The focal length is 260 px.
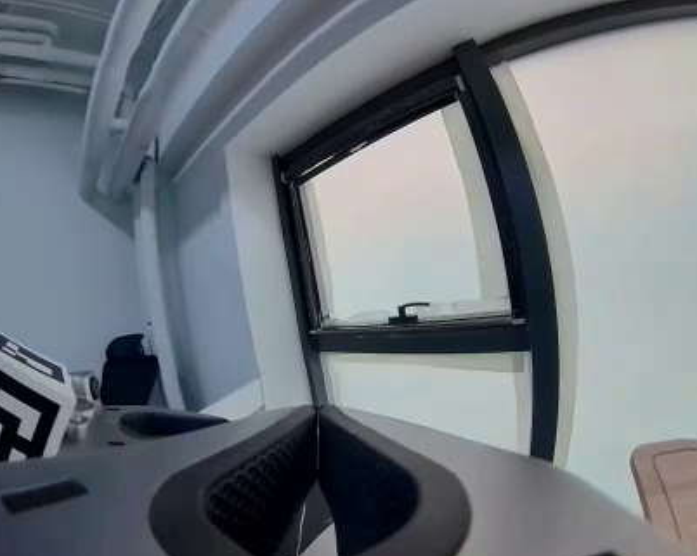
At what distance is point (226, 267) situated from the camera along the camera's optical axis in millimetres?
1026

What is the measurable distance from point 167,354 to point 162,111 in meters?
1.194

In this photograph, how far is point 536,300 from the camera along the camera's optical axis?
2.046 ft

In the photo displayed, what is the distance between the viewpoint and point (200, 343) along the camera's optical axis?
4.269 ft

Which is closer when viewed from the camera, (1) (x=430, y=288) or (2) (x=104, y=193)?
(1) (x=430, y=288)

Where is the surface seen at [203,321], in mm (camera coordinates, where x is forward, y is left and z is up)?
(1232, 752, -226)

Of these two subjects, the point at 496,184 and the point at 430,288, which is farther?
the point at 430,288

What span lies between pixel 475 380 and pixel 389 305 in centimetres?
41.3

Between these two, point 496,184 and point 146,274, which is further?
point 146,274

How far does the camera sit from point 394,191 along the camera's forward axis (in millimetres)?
952

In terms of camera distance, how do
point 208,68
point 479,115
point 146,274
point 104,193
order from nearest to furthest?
point 479,115 → point 208,68 → point 146,274 → point 104,193

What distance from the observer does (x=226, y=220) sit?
0.996 metres

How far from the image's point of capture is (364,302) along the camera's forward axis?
1077 mm

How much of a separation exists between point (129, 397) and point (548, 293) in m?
1.862

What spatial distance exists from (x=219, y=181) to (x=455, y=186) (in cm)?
93.4

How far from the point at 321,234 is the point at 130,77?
1.852 metres

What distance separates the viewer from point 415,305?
943 millimetres

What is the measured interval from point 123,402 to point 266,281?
3.597ft

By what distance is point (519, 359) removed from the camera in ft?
2.411

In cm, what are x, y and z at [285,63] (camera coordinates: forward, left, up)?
(74.4, 20.2, 74.6)

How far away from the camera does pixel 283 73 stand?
29.67 inches

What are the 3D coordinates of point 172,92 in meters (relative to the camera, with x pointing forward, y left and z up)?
(0.740, 0.643, 0.711)

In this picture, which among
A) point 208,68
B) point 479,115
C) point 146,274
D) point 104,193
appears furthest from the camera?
point 104,193
